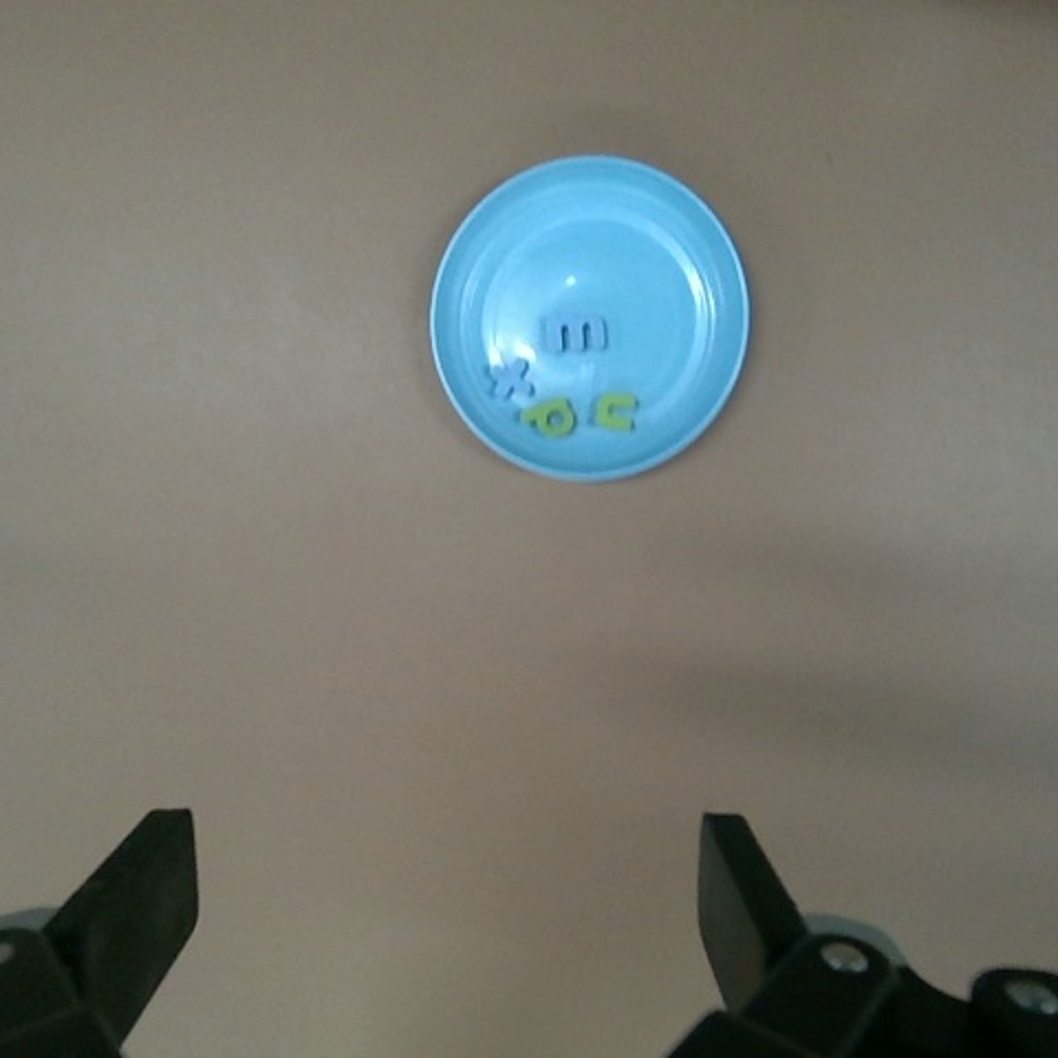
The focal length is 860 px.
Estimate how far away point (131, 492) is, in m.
0.597
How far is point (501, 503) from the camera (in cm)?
57.8
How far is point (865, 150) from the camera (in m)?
0.536
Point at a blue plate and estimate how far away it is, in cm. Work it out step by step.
Location: (589, 309)
Endpoints: (589, 157), (589, 479)
Apparent size = 479 − 157 = 322 px
Real size ≈ 20.0 cm
Distance = focal length × real size / apparent size = 860 × 20.0 / 322 = 53.4 cm
